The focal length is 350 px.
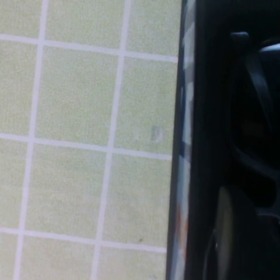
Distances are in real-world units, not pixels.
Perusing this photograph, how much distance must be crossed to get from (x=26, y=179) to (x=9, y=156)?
0.01m

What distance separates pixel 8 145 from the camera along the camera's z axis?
0.18 meters

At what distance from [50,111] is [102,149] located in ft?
0.11

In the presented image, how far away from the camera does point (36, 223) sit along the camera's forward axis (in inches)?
7.14

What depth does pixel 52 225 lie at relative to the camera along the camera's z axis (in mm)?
182

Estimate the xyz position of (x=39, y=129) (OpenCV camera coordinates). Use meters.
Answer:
(-0.050, -0.005, 0.177)

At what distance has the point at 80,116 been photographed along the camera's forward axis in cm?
17.7

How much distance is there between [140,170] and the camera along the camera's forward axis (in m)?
0.18

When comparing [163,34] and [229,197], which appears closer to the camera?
[229,197]

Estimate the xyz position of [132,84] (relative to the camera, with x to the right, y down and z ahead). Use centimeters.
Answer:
(-0.4, -2.7, 17.7)

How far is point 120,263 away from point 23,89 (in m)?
0.10

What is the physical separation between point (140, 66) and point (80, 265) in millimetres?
106

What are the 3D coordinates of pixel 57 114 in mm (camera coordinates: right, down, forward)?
(-41, -13, 177)

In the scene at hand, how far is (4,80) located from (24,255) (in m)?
0.09

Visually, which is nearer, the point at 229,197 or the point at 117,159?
the point at 229,197

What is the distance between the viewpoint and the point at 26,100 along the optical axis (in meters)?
0.17

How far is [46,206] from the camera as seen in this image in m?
0.18

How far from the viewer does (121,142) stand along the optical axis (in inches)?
7.02

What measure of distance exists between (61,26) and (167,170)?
8.7 centimetres

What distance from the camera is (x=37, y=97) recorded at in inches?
6.90

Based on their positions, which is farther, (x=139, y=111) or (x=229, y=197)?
(x=139, y=111)
